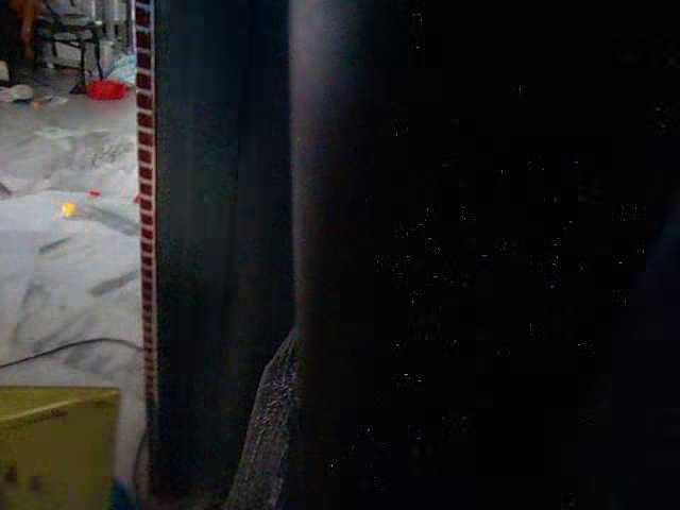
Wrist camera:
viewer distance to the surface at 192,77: 0.372 m.
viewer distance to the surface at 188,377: 0.590 m.
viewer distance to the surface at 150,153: 0.407 m.
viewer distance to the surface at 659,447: 0.061 m.
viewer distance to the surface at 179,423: 0.652 m.
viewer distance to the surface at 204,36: 0.354 m.
